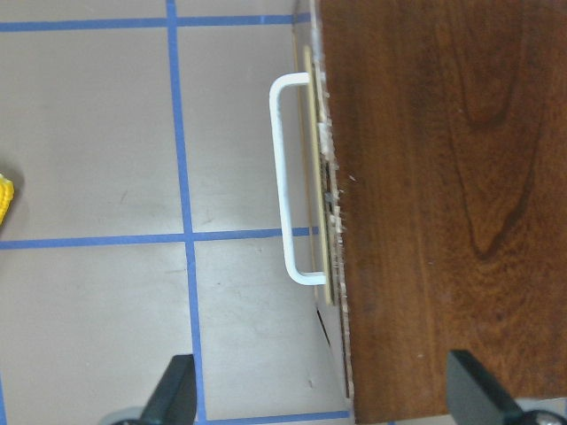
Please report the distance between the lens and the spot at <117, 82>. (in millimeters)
about 461 mm
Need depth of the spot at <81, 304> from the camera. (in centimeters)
about 49.9 cm
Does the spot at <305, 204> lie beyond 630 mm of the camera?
nope
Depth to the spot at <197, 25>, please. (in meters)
about 0.456 m
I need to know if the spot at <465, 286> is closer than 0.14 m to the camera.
nope
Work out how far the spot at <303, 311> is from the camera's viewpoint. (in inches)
about 20.4 in
